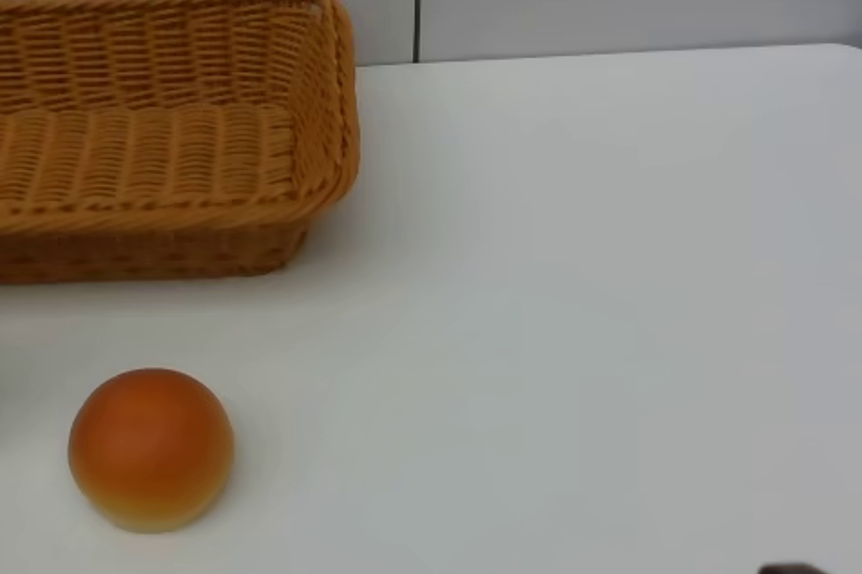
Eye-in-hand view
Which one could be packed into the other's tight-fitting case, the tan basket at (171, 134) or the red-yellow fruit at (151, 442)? The red-yellow fruit.
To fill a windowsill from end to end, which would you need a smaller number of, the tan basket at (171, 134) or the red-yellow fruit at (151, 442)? The tan basket.
